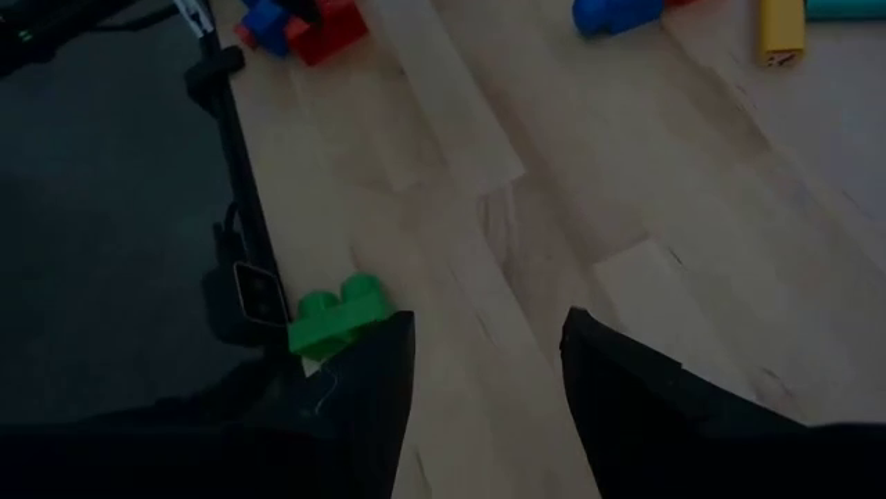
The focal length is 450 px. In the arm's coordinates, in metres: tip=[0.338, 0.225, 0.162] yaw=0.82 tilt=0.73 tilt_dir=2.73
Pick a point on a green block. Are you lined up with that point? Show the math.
Green block: at (334, 318)
Where the gripper would land, going straight down: (548, 371)
Gap right in the picture ~ -0.125 m
Gap up in the picture ~ 0.031 m
Picture right, in the arm's axes = (cos(yaw), sin(yaw)) = (cos(0.82), sin(0.82)) = (0.682, 0.731)
Picture up, in the arm's axes = (-sin(yaw), cos(yaw)) = (-0.731, 0.682)
Move = gap right * picture right + gap up * picture up = -0.125 * (0.682, 0.731) + 0.031 * (-0.731, 0.682) = (-0.108, -0.070) m
Target = tip + move = (0.338, 0.225) + (-0.108, -0.070) = (0.230, 0.155) m
Distance to move = sqrt((-0.108)**2 + (-0.070)**2) = 0.129 m
Lined up (within 0.02 m)? 0.129 >= 0.02, so no
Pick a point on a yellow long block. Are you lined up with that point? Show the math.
Yellow long block: at (785, 49)
Where the gripper would land, going straight down: (548, 371)
Gap right in the picture ~ 0.161 m
Gap up in the picture ~ 0.194 m
Picture right, in the arm's axes = (cos(yaw), sin(yaw)) = (cos(0.82), sin(0.82)) = (0.682, 0.731)
Picture up, in the arm's axes = (-sin(yaw), cos(yaw)) = (-0.731, 0.682)
Move = gap right * picture right + gap up * picture up = 0.161 * (0.682, 0.731) + 0.194 * (-0.731, 0.682) = (-0.032, 0.250) m
Target = tip + move = (0.338, 0.225) + (-0.032, 0.250) = (0.306, 0.475) m
Distance to move = sqrt((-0.032)**2 + 0.250**2) = 0.252 m
Lined up (within 0.02 m)? 0.252 >= 0.02, so no
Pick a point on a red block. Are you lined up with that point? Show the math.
Red block: at (319, 40)
Where the gripper would land, going straight down: (548, 371)
Gap right in the picture ~ -0.172 m
Gap up in the picture ~ 0.273 m
Picture right, in the arm's axes = (cos(yaw), sin(yaw)) = (cos(0.82), sin(0.82)) = (0.682, 0.731)
Picture up, in the arm's axes = (-sin(yaw), cos(yaw)) = (-0.731, 0.682)
Move = gap right * picture right + gap up * picture up = -0.172 * (0.682, 0.731) + 0.273 * (-0.731, 0.682) = (-0.317, 0.060) m
Target = tip + move = (0.338, 0.225) + (-0.317, 0.060) = (0.021, 0.285) m
Distance to move = sqrt((-0.317)**2 + 0.060**2) = 0.323 m
Lined up (within 0.02 m)? 0.323 >= 0.02, so no
